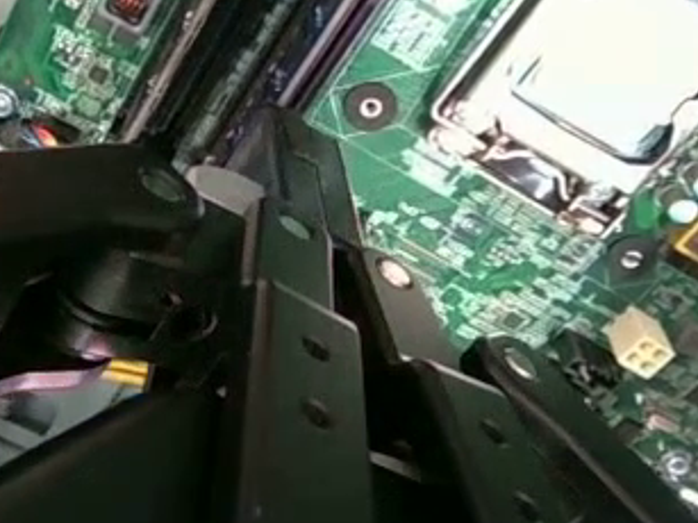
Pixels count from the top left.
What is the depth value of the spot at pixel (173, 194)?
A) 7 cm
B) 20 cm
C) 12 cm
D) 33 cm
C) 12 cm
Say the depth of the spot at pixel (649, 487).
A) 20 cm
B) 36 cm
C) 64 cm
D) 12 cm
D) 12 cm
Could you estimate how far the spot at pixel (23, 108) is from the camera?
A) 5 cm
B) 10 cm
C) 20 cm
C) 20 cm
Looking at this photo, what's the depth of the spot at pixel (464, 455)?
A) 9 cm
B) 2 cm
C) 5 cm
A) 9 cm
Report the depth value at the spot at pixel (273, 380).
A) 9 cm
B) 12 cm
A) 9 cm
